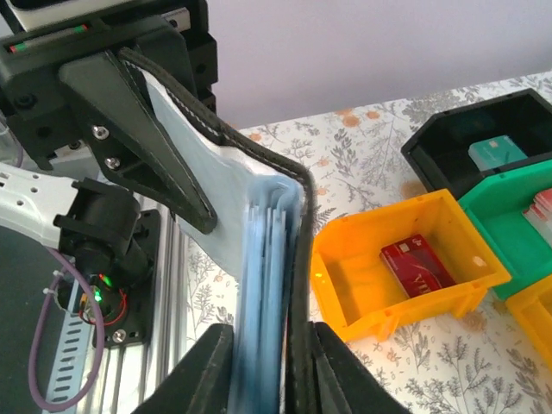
Q1. Work out how far the gripper fingertips are from the red card.
[A] 185 mm [B] 379 mm
A1. B

